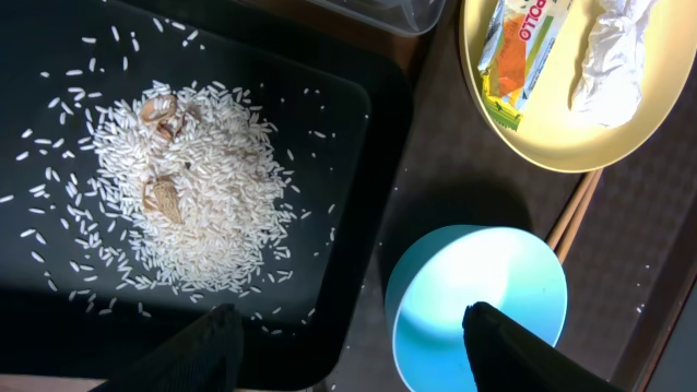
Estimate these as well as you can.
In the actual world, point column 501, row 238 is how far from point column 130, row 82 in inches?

approximately 9.2 inches

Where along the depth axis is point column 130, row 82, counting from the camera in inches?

approximately 7.2 inches

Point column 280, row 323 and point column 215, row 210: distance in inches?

approximately 3.4 inches

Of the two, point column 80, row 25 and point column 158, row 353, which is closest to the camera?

point column 158, row 353

